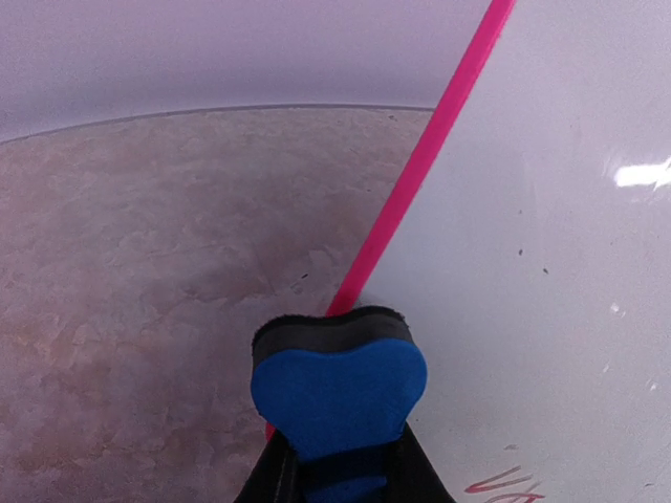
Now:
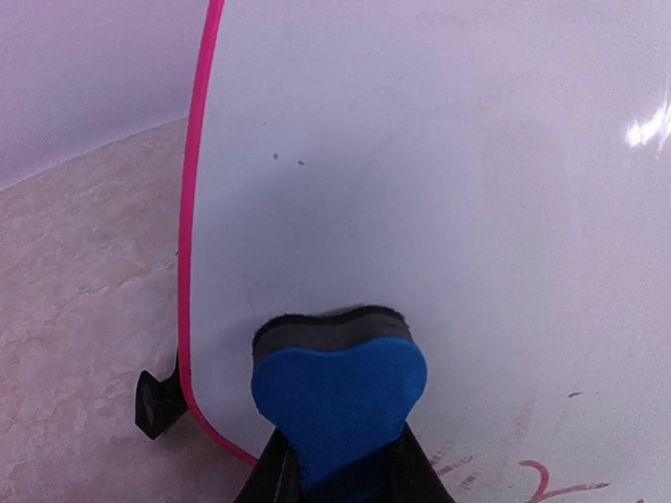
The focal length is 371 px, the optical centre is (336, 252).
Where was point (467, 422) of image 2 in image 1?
[591, 485]
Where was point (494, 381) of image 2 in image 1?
[621, 461]
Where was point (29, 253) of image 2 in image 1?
[111, 226]
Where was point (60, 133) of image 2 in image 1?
[144, 84]
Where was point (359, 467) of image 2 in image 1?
moved
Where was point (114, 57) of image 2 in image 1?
[230, 21]
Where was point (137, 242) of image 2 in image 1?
[255, 251]
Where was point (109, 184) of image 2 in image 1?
[209, 166]
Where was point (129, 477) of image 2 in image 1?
out of view
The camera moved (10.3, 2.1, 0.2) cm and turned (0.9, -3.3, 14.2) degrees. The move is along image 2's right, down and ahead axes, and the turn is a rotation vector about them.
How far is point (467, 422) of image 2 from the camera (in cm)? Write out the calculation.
Same point in image 1: (591, 485)
Lens distortion: too large to triangulate
Estimated depth: about 10.4 cm
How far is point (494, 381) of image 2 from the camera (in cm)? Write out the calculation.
Same point in image 1: (621, 461)
Lens distortion: too large to triangulate
Estimated depth: about 9.8 cm
